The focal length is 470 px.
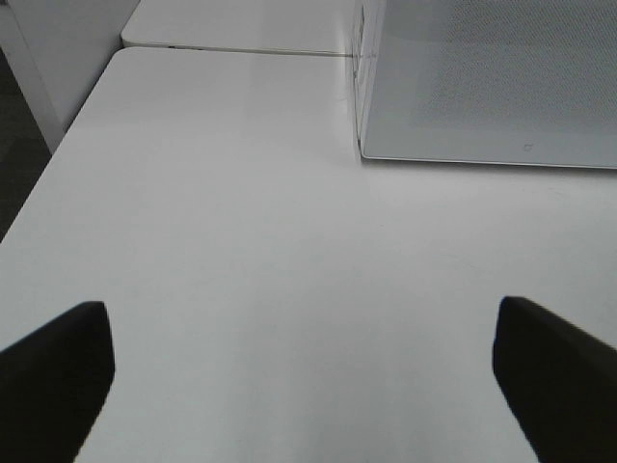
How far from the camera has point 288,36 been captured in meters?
0.704

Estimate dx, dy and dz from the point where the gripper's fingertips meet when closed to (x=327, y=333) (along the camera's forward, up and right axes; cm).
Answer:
(26.4, -6.8, 1.7)

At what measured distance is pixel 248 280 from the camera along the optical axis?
16.48 inches

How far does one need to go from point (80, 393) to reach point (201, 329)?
29.0cm

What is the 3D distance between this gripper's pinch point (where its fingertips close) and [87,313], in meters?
0.052

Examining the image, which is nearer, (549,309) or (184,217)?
(549,309)

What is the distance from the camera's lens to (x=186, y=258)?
434 millimetres

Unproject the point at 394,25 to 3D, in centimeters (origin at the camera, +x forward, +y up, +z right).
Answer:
(39.7, 15.3, 7.3)

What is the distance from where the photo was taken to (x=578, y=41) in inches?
15.73

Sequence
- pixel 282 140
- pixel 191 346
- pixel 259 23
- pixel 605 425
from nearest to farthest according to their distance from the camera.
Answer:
1. pixel 605 425
2. pixel 191 346
3. pixel 282 140
4. pixel 259 23

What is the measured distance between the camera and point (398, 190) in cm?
49.3

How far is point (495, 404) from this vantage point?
34.8 centimetres

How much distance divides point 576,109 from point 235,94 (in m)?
0.381

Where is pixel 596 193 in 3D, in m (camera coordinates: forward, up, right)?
(0.490, 0.017, 0.295)

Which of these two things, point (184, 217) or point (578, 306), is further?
point (184, 217)

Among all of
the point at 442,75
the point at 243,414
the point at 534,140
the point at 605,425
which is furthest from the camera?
the point at 534,140

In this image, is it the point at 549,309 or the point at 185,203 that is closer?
the point at 549,309

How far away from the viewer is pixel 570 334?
0.098 metres

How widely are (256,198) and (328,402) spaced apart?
21.6 cm

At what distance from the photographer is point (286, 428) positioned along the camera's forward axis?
33.5cm

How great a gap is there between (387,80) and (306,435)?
11.84 inches

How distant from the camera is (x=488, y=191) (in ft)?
1.613

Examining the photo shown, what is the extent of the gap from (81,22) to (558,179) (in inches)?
22.51

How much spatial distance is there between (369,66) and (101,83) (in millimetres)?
365

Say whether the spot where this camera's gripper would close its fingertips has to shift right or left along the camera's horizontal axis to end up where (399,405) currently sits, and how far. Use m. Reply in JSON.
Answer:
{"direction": "right", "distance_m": 0.067}

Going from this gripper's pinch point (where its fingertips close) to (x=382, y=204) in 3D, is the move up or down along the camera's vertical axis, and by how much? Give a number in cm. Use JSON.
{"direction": "up", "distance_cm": 3.7}

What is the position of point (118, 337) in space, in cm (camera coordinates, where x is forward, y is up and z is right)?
(38.2, -10.1, -15.0)
